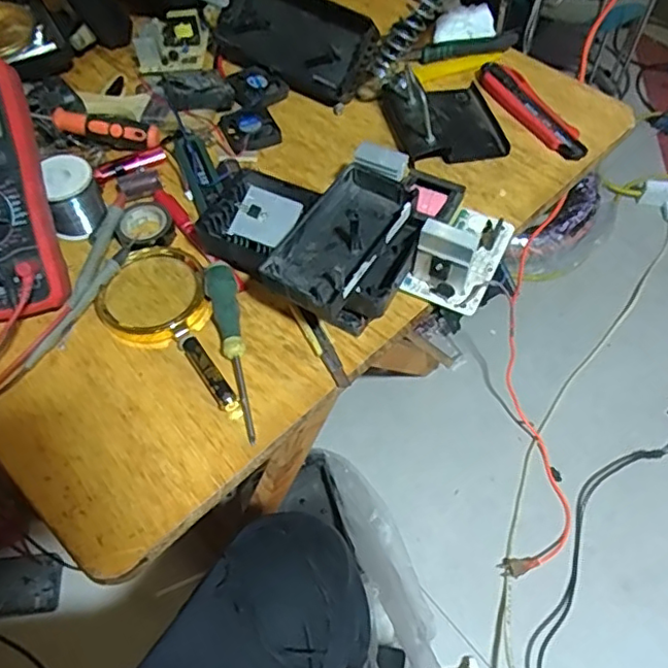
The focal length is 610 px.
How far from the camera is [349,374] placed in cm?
47.0

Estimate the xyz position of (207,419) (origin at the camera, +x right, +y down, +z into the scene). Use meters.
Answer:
(-0.093, 0.063, 0.444)

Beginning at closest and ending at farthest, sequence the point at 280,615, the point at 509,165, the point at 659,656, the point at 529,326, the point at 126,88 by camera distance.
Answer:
the point at 280,615 < the point at 509,165 < the point at 126,88 < the point at 659,656 < the point at 529,326

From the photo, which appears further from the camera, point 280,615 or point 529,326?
point 529,326

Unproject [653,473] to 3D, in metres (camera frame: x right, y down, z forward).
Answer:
(0.504, 0.221, 0.956)

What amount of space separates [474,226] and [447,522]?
565 mm

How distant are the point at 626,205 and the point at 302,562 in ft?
3.617

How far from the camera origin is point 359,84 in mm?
633

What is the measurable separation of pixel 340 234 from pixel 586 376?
0.755m

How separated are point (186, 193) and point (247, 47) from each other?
22.1 cm

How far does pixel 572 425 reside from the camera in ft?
3.368

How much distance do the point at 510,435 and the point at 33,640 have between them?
0.802m

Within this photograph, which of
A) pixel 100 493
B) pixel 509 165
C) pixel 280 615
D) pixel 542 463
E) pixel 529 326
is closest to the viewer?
pixel 100 493

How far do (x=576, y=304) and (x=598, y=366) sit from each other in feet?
0.447

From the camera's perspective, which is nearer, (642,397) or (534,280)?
(642,397)

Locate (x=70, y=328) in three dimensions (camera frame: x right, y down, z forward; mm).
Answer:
(-211, -4, 485)

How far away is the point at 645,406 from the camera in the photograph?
1041mm

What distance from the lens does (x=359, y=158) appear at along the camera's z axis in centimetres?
51.4

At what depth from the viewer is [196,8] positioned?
0.683 metres

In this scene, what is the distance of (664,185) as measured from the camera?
1291 mm

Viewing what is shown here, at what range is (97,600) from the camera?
0.876 m

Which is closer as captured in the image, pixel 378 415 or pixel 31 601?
pixel 31 601

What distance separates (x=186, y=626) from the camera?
466mm
